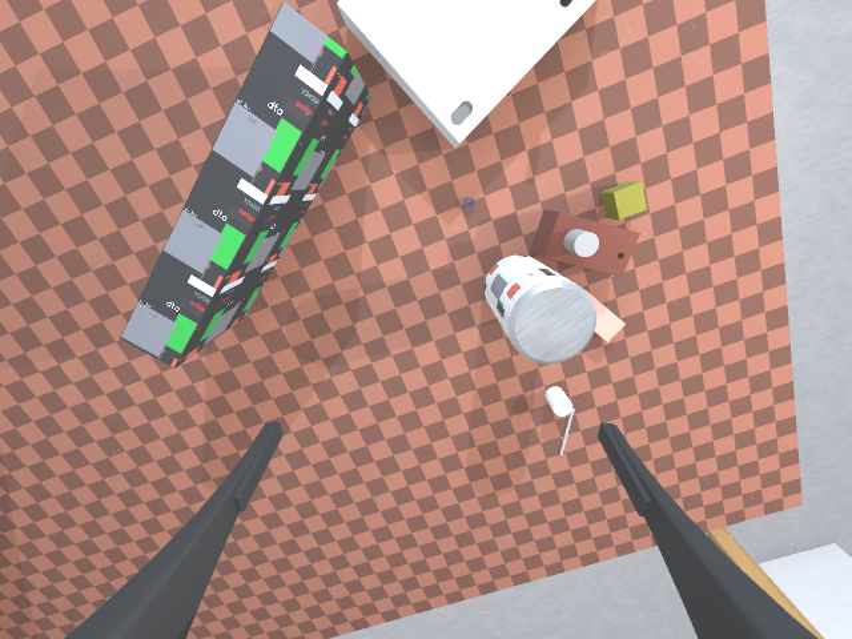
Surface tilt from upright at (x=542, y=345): 90°
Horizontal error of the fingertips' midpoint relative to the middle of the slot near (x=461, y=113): 13 cm
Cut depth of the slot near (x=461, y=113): 2 cm
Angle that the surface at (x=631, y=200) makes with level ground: 0°
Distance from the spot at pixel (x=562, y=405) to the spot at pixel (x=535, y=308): 18 cm
